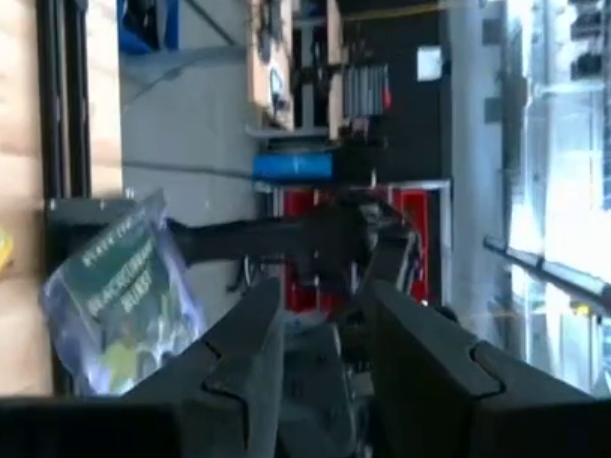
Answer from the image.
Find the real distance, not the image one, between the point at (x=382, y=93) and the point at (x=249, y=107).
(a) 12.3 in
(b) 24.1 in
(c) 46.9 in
c
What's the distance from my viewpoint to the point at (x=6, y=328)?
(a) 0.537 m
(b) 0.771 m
a
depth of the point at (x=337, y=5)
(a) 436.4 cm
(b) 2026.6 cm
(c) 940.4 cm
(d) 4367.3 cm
a
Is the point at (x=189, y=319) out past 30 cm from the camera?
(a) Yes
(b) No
b
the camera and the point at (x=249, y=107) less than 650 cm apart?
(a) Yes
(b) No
a
